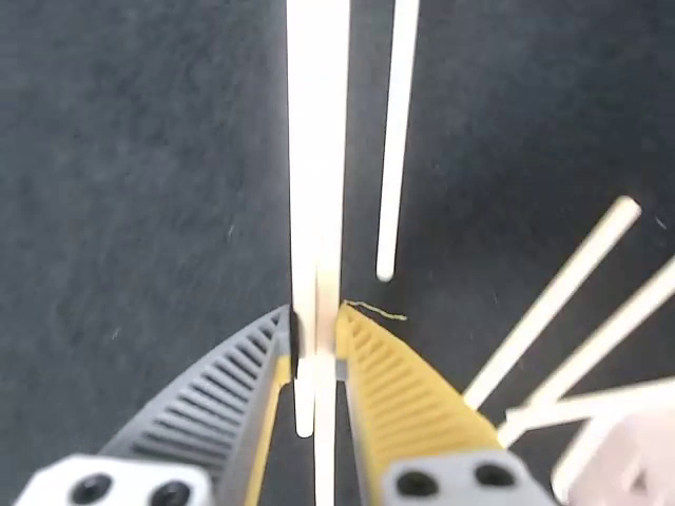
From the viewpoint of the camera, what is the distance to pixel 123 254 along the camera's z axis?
16.3 cm

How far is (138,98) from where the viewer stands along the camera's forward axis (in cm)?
14.1

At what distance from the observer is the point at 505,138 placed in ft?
0.480

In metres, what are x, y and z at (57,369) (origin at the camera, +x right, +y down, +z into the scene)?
(-0.103, 0.047, 0.185)

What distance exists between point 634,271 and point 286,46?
13.8 cm

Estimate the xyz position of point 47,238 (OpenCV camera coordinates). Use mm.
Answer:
(-93, -3, 161)

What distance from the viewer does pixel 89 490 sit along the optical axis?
0.232ft

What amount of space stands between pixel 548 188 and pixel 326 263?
0.081 m

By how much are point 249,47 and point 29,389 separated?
0.517 ft

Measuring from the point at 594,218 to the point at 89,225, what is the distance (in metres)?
0.166

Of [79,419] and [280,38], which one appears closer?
[280,38]

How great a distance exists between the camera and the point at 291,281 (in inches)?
6.61

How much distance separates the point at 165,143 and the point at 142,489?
0.343 feet

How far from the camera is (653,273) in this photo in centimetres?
16.7

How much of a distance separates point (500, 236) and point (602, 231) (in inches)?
1.33

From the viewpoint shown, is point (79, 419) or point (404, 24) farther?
point (79, 419)

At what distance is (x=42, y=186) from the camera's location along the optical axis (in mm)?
153

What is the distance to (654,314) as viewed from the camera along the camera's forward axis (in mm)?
174

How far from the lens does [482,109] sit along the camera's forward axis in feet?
0.467

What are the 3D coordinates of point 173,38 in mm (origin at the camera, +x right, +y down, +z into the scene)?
(-42, -58, 133)
